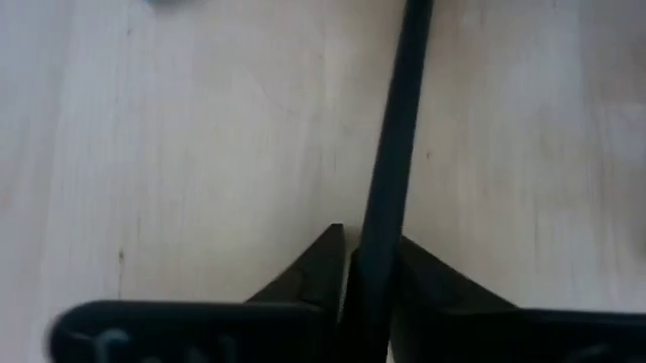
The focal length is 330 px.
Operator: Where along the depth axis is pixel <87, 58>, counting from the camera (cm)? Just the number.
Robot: 10.9
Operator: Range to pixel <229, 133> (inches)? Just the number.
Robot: 4.2
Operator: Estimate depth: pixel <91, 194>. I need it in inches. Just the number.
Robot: 4.1
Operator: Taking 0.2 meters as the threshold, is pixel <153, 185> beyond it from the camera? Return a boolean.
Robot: False
